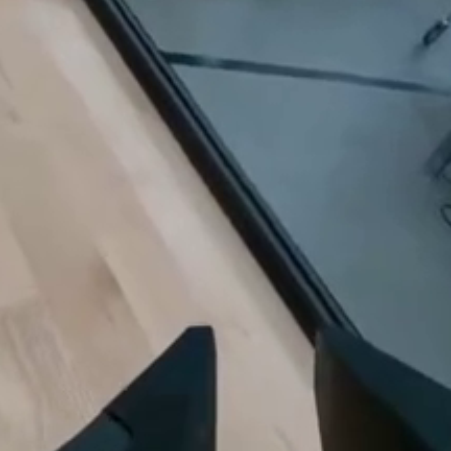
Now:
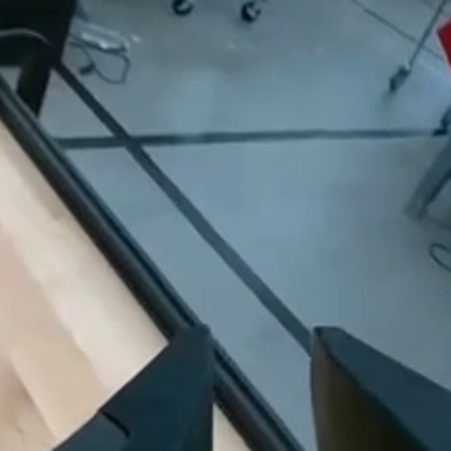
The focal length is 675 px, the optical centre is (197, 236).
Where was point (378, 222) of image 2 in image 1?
[396, 175]
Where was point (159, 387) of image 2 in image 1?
on the gripper
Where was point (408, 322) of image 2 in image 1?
[412, 278]
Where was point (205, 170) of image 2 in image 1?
[229, 96]
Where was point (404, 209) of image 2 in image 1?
[421, 166]
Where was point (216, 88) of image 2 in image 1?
[250, 15]
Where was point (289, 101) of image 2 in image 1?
[321, 39]
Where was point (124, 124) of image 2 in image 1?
[155, 38]
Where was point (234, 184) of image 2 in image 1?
[259, 116]
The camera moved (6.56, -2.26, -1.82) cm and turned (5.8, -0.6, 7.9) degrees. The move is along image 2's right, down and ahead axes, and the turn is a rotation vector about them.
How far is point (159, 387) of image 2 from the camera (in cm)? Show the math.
In image 1: it moves with the camera, so can't triangulate
Estimated depth ≈ 8.1 cm
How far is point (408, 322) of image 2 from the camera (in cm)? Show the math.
In image 1: (412, 278)
Lens distortion: small
With the camera's turn undone = (412, 278) rotated by (-5.8, 0.6, -7.9) degrees = (430, 316)
Parallax in x = 430 − 408 = 22 px
Pixels from centre = 430 − 197 = 233 px
Depth = (focal length × move right − pixels from centre × move ahead) / parallax = (675 × 6.56 − 233 × (-1.82)) / 22 = (4428 − (-424.06)) / 22 = 4852.06 / 22 = 220.5 cm
